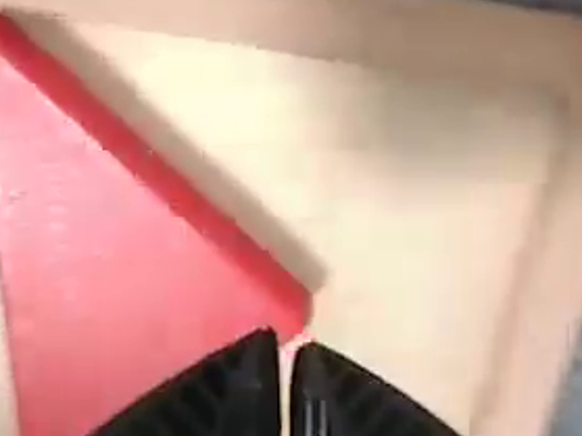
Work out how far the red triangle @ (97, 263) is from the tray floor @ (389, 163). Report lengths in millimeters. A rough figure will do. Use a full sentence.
From the red triangle @ (97, 263) to the tray floor @ (389, 163) it is 50 mm.
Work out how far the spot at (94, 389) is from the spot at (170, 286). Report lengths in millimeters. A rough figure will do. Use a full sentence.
From the spot at (94, 389) to the spot at (170, 286) it is 26 mm.
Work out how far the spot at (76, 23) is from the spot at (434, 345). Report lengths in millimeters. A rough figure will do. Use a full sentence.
From the spot at (76, 23) to the spot at (434, 345) it is 80 mm.
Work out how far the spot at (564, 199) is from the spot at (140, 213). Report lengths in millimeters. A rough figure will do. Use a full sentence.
From the spot at (564, 199) to the spot at (140, 213) it is 66 mm.
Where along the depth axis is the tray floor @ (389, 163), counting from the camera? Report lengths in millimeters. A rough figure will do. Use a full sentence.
In this image, the depth of the tray floor @ (389, 163) is roughly 149 mm.
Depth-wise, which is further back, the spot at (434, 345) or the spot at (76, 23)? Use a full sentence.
Checking the spot at (434, 345) against the spot at (76, 23), the farther from the camera turns out to be the spot at (434, 345).
